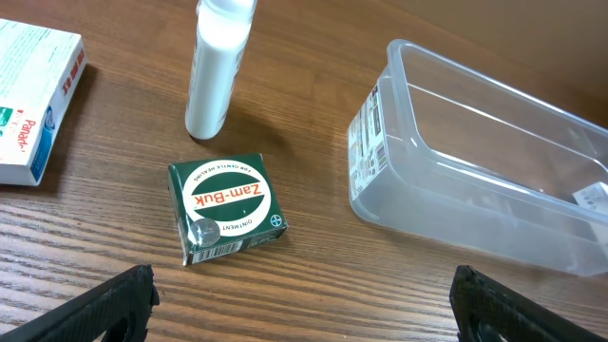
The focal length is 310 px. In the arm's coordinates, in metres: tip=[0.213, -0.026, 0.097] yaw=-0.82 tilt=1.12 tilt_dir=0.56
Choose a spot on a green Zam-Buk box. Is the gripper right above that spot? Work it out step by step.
Green Zam-Buk box: pixel (226, 205)
Where the gripper would land: (234, 332)
Offset right in the image ≈ -0.019 m
Offset up in the image ≈ 0.066 m
Image right, in the arm's axes = (cos(yaw), sin(yaw)) = (cos(-0.82), sin(-0.82)) = (0.682, -0.731)
Image up, in the arm's axes = (-sin(yaw), cos(yaw)) = (0.731, 0.682)
Move = offset right * image right + offset up * image up = -0.019 * (0.682, -0.731) + 0.066 * (0.731, 0.682) = (0.035, 0.059) m
Target = tip + move = (0.213, -0.026) + (0.035, 0.059) = (0.248, 0.033) m
Length of the move = sqrt(0.035^2 + 0.059^2) = 0.069 m
Lined up (within 0.02 m)? 0.069 >= 0.02, so no
